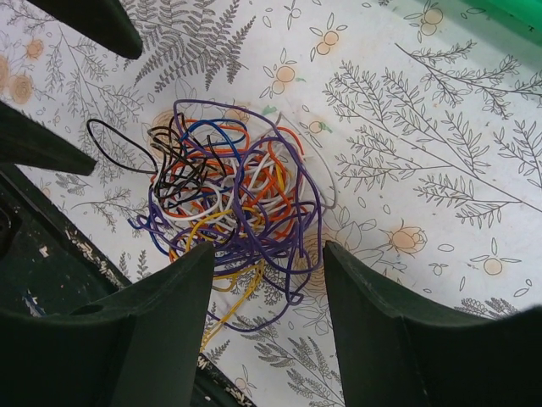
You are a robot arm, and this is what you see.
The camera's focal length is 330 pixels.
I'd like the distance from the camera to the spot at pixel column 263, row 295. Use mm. 228 millimeters
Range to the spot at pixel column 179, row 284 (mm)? 95 millimeters
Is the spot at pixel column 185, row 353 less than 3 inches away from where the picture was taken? no
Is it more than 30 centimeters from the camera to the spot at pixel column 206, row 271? no
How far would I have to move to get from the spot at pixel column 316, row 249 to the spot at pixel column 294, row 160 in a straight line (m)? 0.059 meters
